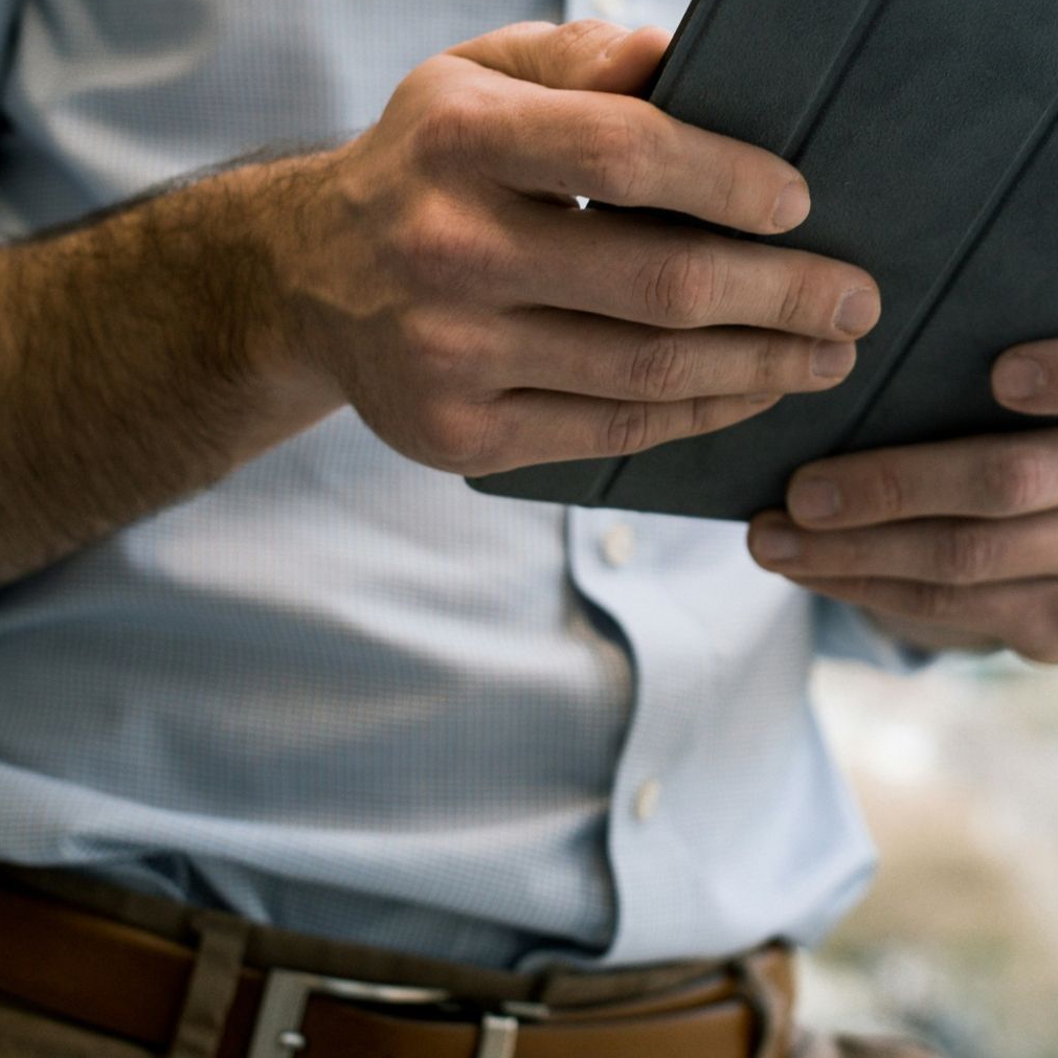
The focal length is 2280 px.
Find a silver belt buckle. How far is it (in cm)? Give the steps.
Pixel: (305, 987)
Endpoints: (256, 1008), (519, 1023)
Size in the image = sqrt((519 - 256)^2 + (1023 - 1008)^2) = 263 px
True size: about 7.5 cm
Distance = focal length * true size / size in the image = 2280 * 7.5 / 263 = 65.0 cm
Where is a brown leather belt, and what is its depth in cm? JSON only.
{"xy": [265, 1003], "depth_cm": 65.0}
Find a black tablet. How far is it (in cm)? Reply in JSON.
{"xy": [980, 105], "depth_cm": 52.6}
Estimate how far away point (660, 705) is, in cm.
71.1
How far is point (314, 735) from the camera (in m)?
0.680
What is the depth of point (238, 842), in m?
0.659
